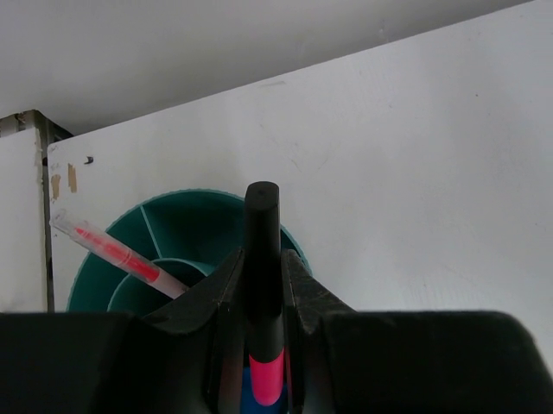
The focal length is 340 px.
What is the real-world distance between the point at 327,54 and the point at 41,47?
10.25 inches

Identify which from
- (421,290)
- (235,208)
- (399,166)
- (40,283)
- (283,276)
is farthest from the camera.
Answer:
(40,283)

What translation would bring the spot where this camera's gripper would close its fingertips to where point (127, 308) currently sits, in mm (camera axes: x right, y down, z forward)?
(-75, 35, 30)

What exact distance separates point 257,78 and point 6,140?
0.271 m

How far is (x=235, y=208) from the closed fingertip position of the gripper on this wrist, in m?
0.092

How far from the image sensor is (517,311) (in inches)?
9.55

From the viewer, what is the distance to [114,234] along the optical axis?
0.683 ft

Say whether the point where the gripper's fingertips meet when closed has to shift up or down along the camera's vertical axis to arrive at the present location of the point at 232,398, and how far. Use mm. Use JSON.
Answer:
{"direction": "down", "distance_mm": 28}

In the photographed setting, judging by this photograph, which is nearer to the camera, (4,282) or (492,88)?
(492,88)

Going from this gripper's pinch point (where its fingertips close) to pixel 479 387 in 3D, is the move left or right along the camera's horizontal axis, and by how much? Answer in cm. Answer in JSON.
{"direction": "right", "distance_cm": 2.3}

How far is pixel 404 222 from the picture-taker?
0.885 ft

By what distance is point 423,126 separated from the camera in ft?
0.934

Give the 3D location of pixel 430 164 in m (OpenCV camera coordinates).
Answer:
(0.125, -0.039, 0.277)

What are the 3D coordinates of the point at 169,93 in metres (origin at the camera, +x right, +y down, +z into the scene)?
(-0.118, -0.128, 0.363)

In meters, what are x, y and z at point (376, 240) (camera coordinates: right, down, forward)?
(0.078, 0.023, 0.270)

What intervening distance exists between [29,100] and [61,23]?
4.36 inches

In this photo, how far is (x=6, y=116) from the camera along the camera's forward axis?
35.7 cm

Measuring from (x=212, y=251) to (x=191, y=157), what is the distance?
0.305 feet

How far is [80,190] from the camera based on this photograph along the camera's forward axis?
326mm

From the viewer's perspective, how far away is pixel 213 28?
0.981 ft

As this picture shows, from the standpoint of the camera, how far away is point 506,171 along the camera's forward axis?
0.871ft

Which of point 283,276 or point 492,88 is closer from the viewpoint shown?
point 283,276

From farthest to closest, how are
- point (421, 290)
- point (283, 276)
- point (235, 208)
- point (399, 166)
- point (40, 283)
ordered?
point (40, 283) > point (399, 166) > point (421, 290) > point (235, 208) > point (283, 276)

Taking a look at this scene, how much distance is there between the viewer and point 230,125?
0.316 metres

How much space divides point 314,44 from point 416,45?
0.317ft

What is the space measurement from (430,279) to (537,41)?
0.223m

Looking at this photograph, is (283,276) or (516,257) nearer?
(283,276)
